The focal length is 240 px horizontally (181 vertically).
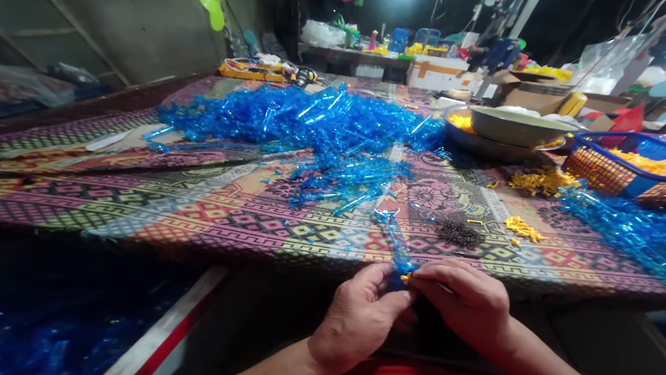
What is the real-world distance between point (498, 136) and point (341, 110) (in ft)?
1.38

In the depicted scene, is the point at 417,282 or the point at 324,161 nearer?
the point at 417,282

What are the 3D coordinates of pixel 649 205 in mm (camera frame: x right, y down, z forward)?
(716, 50, 446)

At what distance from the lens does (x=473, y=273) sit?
0.672 ft

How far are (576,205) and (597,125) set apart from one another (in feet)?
1.89

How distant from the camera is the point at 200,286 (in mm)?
434

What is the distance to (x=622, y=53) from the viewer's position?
94.6 cm

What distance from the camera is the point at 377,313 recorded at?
201mm

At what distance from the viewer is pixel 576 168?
566 millimetres

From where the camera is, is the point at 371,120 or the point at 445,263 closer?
the point at 445,263

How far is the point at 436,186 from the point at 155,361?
23.25 inches

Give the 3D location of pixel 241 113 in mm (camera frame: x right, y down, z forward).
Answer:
(-227, -250, 696)

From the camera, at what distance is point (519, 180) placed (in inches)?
21.53

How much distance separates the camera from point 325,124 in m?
0.65

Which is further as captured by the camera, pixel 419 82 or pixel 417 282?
pixel 419 82

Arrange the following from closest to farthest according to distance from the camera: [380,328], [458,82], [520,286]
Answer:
1. [380,328]
2. [520,286]
3. [458,82]

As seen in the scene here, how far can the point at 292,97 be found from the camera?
0.73m

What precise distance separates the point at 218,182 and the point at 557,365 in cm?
56.6

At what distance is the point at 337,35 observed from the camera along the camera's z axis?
108.00 inches

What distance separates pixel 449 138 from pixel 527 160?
0.26 metres

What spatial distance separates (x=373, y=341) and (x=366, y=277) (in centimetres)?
6.7

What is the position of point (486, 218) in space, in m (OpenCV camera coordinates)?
(0.297, 0.078, 0.427)

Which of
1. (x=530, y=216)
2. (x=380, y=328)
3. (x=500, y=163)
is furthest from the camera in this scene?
(x=500, y=163)
